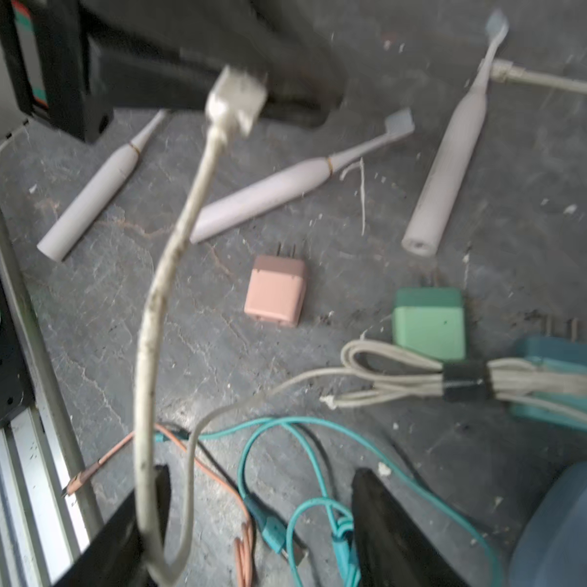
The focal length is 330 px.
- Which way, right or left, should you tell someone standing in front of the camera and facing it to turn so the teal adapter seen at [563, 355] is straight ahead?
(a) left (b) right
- (a)
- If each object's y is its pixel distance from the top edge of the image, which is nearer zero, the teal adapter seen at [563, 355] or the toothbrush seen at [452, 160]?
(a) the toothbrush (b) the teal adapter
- (a)
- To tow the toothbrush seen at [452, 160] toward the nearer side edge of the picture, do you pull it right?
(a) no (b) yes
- (b)
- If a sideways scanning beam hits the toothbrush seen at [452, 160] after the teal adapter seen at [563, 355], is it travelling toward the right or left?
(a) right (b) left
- (b)
